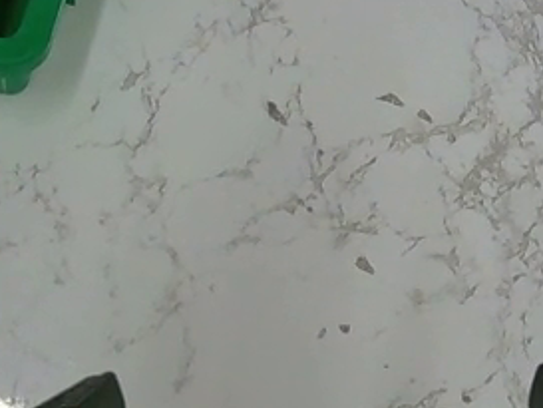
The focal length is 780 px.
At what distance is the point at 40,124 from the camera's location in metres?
0.37

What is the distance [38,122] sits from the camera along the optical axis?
0.37 meters

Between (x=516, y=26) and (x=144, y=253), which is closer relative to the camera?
(x=144, y=253)

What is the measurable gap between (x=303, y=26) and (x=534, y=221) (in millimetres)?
159

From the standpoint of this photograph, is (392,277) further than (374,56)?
No

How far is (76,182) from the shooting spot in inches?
14.36

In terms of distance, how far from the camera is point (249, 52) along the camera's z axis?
0.40 m

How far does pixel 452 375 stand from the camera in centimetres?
37.4

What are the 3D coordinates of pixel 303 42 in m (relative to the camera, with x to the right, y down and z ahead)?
(0.017, -0.082, 0.412)

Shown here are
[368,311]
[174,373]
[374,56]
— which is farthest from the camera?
[374,56]

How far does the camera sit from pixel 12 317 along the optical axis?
1.118ft

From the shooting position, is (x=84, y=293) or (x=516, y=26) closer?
(x=84, y=293)

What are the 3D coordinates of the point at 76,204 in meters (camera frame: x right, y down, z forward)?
(-0.088, 0.001, 0.362)

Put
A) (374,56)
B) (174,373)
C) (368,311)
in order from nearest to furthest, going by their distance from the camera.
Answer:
(174,373) < (368,311) < (374,56)

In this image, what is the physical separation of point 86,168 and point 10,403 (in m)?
0.11

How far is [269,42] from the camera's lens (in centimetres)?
40.8

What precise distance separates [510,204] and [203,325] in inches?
6.94

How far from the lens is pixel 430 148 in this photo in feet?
1.34

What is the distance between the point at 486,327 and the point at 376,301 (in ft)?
0.20

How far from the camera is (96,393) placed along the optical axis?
0.436ft

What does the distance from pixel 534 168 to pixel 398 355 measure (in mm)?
133

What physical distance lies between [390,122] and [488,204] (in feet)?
0.22

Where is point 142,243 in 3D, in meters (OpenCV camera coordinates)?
(-0.059, 0.019, 0.363)
